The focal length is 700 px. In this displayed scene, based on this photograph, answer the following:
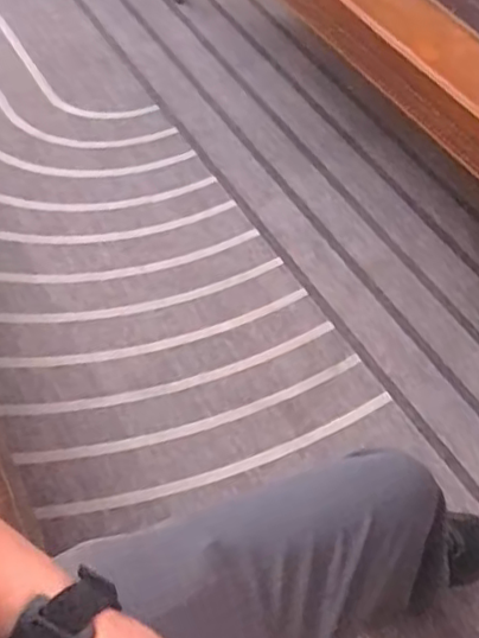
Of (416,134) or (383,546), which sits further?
(416,134)

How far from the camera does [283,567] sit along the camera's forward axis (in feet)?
1.797

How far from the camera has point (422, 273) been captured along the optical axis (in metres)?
1.447

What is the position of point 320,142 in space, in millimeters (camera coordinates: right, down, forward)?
(197, -429, 1669)

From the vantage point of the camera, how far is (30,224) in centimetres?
158.1

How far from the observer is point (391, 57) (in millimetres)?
1351

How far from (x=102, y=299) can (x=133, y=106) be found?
0.583 m

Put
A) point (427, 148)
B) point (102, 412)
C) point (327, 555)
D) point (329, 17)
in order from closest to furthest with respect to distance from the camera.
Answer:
1. point (327, 555)
2. point (102, 412)
3. point (427, 148)
4. point (329, 17)

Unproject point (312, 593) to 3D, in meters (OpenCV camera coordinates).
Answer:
(0.057, 0.214, 0.553)

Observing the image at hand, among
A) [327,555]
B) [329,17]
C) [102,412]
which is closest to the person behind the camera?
[327,555]

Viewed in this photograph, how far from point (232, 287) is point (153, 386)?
10.64 inches

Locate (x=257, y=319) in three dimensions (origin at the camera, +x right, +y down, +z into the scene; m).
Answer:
(0.038, 0.001, 1.415)

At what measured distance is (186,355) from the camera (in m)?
1.371

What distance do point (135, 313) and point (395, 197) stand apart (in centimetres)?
65.1

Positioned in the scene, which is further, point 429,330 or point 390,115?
point 390,115

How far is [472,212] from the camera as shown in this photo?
1452mm

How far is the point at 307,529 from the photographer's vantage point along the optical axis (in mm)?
562

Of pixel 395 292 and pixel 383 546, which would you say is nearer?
pixel 383 546

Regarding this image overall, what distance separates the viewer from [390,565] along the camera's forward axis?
1.963ft

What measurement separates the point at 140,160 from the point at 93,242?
256 millimetres

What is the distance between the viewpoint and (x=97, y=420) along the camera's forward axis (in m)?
1.309

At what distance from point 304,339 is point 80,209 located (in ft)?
2.002

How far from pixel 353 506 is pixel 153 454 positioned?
28.98 inches
